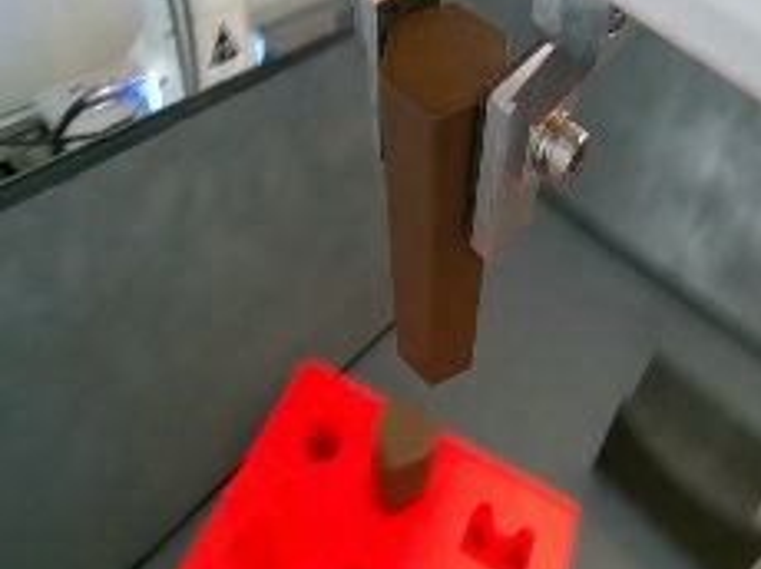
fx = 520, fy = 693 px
> Report the depth value at the stubby dark brown block at <408, 435>. Report lengths in meters. Answer in a sentence.
It's 0.343 m away.
> Tell me how wide the stubby dark brown block at <408, 435> is. Report lengths in meters. Tell me briefly.
Approximately 0.034 m.
